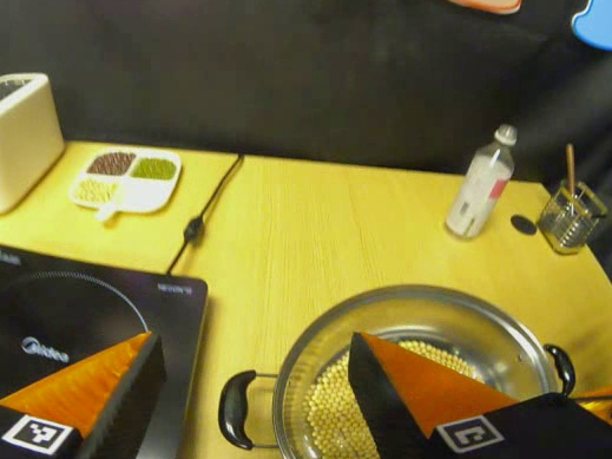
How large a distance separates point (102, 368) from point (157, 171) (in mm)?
506

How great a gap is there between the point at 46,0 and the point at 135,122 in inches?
12.00

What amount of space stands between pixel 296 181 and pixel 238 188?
97 millimetres

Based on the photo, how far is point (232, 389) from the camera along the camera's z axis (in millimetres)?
280

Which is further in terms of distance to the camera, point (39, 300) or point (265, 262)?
point (265, 262)

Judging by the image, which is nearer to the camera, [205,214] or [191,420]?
[191,420]

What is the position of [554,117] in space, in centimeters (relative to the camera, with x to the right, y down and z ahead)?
(44.9, -19.9, 53.2)

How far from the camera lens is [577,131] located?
1.722 ft

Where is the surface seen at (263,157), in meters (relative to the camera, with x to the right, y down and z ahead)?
(-0.073, -0.142, 0.642)

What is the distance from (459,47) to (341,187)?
31.6 cm

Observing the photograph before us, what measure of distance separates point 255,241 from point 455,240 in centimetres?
29.6

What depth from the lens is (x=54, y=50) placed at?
466 millimetres

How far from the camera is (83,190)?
1.634 feet

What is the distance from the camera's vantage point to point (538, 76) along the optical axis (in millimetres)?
495

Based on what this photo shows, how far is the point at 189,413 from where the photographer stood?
30.5 centimetres

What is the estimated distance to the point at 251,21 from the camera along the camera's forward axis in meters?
0.450

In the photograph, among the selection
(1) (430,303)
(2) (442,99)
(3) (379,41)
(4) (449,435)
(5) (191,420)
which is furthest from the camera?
(2) (442,99)

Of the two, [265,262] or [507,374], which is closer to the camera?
[507,374]

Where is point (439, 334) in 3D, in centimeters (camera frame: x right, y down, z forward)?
(14.2, 12.8, 36.8)

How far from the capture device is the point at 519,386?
30.1 centimetres

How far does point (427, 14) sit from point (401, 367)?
0.516 metres

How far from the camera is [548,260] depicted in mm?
512

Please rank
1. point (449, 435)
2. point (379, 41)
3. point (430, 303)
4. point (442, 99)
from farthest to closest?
point (442, 99)
point (379, 41)
point (430, 303)
point (449, 435)
